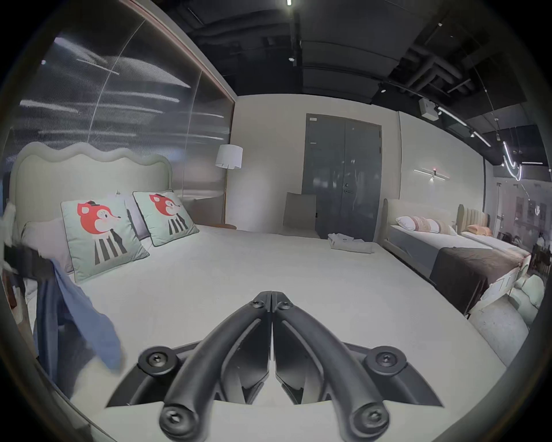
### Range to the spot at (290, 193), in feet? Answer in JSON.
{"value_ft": 6.5}

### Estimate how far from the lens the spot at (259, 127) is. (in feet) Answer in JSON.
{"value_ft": 8.8}

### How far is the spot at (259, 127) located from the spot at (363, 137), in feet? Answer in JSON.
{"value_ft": 6.3}

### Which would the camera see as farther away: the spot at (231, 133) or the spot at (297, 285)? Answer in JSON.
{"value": "spot at (231, 133)"}

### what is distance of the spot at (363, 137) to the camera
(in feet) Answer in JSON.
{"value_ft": 8.0}

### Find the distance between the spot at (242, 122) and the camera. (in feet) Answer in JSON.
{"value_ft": 8.9}

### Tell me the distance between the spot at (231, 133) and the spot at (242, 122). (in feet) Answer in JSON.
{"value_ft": 1.0}

